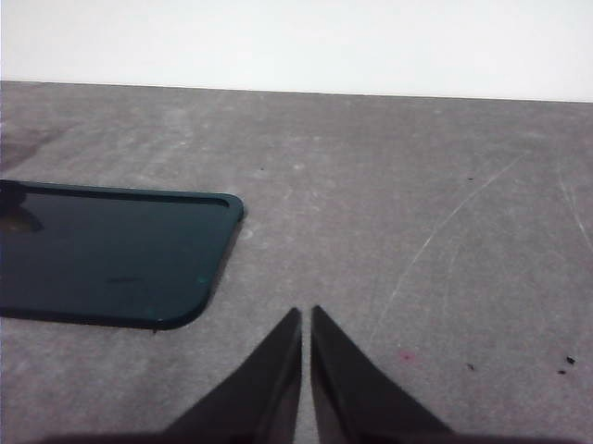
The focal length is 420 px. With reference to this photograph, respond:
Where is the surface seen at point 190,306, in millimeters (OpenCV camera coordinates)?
(-76, 58, 280)

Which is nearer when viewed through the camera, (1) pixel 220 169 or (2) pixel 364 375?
(2) pixel 364 375

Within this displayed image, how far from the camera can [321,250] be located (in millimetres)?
343

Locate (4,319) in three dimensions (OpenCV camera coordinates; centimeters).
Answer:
(-19.7, 6.5, 27.5)

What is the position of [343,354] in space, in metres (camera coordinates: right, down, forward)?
(0.009, 0.029, 0.091)

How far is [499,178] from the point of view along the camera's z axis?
45.6 centimetres

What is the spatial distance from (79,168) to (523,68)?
2.102 ft

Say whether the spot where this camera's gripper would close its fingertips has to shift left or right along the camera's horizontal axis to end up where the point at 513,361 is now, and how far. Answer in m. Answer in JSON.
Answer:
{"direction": "right", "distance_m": 0.126}

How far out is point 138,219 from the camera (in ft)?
1.218

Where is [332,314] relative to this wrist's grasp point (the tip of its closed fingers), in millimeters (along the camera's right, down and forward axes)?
(18, 34, 160)

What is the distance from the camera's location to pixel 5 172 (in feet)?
1.465

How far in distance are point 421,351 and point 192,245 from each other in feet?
0.629

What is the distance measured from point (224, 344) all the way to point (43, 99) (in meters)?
0.595

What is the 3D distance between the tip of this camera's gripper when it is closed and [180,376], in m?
0.151

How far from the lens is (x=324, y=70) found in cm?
67.9

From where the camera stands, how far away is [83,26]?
0.677 meters

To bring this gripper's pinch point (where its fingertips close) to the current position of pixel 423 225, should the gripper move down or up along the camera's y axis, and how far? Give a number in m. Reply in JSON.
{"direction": "up", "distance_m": 0.026}

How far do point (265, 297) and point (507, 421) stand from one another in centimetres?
16.2

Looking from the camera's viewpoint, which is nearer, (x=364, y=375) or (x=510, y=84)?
(x=364, y=375)

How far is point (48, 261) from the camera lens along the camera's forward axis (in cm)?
32.1

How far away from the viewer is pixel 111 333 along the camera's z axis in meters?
0.266

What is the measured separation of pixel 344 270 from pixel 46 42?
68.1cm

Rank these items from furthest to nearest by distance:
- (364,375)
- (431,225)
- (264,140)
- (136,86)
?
(136,86) → (264,140) → (431,225) → (364,375)

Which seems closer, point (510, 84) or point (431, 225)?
point (431, 225)

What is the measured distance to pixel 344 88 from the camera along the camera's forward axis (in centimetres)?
69.1

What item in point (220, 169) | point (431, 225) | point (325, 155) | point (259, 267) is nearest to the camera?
point (259, 267)

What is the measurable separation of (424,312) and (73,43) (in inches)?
28.01
